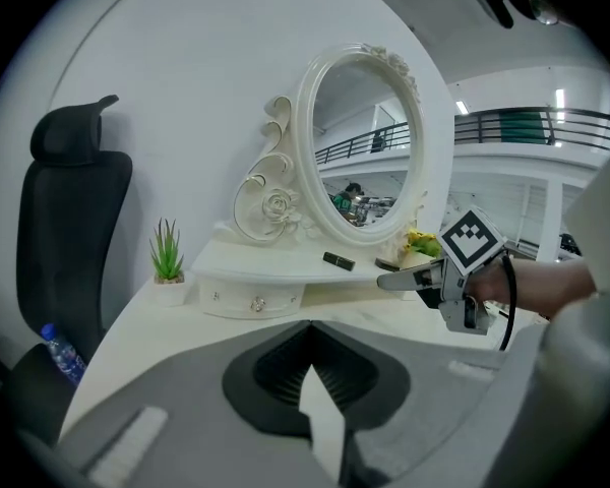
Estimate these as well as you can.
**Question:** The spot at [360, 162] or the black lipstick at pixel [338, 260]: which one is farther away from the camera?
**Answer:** spot at [360, 162]

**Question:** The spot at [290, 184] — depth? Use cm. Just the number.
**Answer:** 31

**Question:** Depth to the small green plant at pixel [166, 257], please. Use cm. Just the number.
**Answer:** 18

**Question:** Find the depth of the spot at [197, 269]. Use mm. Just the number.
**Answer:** 174

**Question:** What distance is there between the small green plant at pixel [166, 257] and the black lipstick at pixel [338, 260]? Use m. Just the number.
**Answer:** 0.32

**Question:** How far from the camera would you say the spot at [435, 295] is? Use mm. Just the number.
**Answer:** 181

